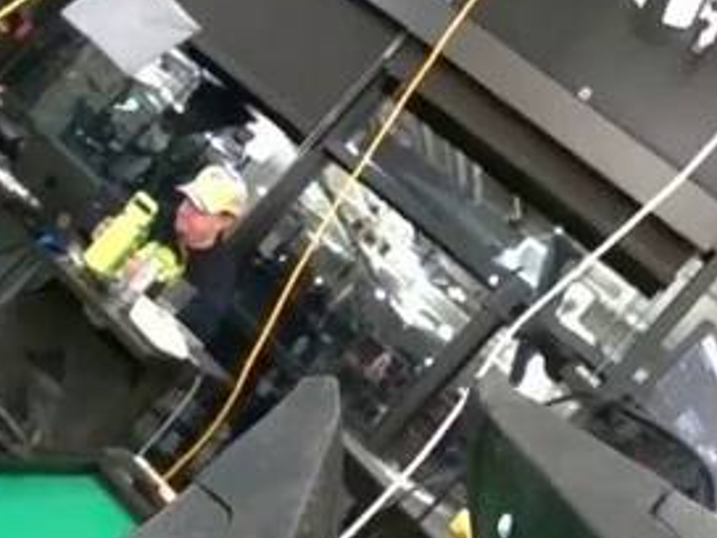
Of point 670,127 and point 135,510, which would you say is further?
point 670,127

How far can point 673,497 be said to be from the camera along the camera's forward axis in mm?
75

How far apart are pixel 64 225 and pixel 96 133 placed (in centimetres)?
143.1

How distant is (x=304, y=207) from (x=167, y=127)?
2.350 feet

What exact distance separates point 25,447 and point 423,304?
295.4 centimetres

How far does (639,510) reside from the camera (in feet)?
0.23

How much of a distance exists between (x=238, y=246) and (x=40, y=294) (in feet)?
2.35

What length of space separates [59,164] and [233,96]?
143.5 cm

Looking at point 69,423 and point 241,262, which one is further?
point 241,262

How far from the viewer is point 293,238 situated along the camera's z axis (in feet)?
11.93

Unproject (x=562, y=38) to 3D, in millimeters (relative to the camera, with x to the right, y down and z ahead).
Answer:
(816, -930, 3514)

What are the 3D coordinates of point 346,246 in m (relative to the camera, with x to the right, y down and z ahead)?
(-0.059, -0.095, 3.657)

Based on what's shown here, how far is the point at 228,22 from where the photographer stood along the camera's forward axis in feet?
12.28

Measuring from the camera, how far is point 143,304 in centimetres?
235.8

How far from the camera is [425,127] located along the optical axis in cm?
370.9

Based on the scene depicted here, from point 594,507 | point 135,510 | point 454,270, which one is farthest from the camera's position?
point 454,270

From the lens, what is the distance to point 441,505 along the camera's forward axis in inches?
56.45

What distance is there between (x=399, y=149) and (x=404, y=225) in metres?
0.34

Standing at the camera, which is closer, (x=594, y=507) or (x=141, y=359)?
(x=594, y=507)

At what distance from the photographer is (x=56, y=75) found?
3742 mm

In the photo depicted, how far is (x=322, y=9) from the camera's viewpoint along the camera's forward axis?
370.4 cm

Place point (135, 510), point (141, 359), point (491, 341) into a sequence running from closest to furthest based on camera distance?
point (135, 510), point (491, 341), point (141, 359)

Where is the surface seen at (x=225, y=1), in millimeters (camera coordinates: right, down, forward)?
(-593, -1178, 3747)
